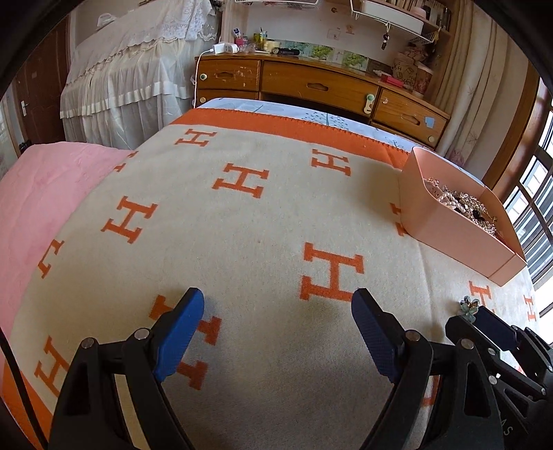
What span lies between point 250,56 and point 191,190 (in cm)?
85.4

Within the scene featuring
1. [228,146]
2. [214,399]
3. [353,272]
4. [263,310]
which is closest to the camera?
[214,399]

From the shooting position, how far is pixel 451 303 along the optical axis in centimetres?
12.6

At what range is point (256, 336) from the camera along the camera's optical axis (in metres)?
0.109

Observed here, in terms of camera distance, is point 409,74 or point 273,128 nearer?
point 273,128

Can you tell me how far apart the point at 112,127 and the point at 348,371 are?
1.533m

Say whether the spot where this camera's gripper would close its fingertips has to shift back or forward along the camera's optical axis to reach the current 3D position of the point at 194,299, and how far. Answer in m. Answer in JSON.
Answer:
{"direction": "back", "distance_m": 0.030}

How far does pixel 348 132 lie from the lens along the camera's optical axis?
29.5 centimetres

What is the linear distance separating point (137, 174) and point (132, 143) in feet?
4.047

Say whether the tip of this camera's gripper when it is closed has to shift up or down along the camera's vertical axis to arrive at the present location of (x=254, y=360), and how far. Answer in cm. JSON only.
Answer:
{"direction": "down", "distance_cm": 3.3}

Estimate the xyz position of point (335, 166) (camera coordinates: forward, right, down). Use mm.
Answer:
(223, 67, -76)

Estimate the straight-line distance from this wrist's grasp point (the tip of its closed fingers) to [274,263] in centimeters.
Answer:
1.8

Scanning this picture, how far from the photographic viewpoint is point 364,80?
24.34 inches

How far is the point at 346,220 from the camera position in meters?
0.172

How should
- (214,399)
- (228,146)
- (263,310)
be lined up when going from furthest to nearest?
(228,146) → (263,310) → (214,399)

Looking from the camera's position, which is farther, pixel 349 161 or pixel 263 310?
pixel 349 161

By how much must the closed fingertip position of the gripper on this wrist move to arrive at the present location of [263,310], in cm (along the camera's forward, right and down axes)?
(-1.2, -0.7, 1.0)

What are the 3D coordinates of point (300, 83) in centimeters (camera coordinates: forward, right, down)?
(71.2, 10.5, -62.0)

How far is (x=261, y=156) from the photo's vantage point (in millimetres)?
220

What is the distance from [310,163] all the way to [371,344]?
7.50 inches

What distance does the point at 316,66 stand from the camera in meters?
0.638

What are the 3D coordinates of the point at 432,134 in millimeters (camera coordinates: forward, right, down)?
(658, 682, -433)

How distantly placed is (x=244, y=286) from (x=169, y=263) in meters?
0.054

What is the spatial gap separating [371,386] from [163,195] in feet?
0.705

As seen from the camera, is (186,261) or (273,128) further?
(273,128)

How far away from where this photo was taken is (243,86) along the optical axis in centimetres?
77.2

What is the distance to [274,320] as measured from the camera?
0.116 m
